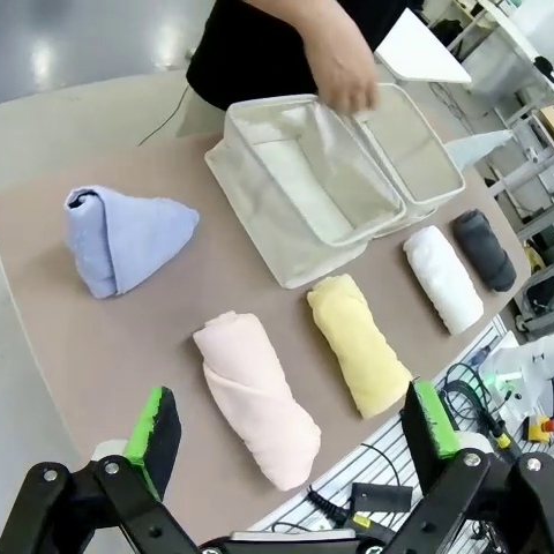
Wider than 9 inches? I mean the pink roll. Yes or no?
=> No.
